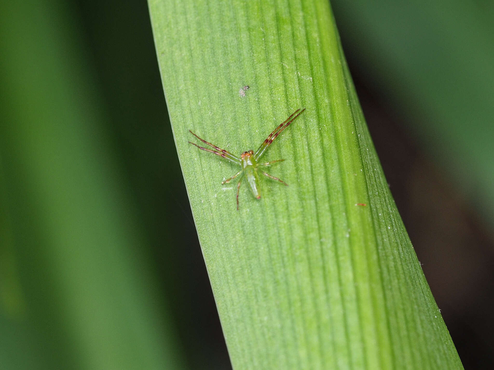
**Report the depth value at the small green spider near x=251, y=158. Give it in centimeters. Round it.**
5 cm

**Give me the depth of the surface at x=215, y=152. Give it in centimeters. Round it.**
5 cm

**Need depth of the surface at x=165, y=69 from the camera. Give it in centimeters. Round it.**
5 cm

